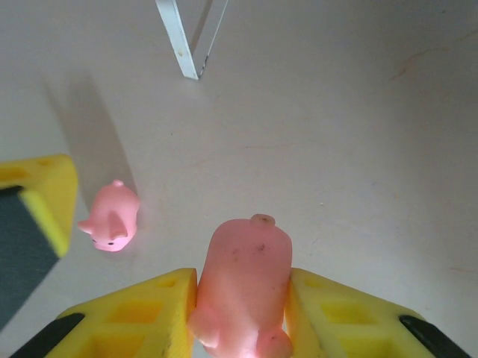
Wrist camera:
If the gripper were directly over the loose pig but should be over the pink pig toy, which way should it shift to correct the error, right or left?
right
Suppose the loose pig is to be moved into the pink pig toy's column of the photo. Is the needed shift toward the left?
no
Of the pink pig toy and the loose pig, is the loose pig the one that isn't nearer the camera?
yes
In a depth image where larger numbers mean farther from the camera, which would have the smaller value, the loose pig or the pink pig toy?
the pink pig toy
